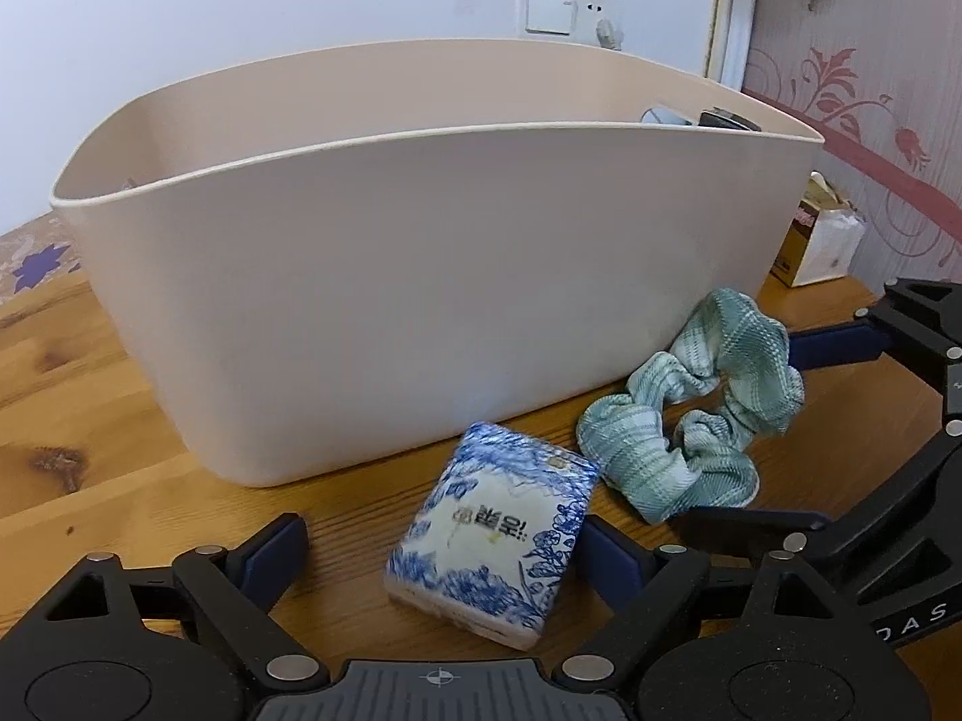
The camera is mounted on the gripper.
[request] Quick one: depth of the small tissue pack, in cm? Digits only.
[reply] 13.4
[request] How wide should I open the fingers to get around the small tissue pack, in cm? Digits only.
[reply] 4.6
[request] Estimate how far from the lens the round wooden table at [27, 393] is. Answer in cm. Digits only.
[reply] 20.6
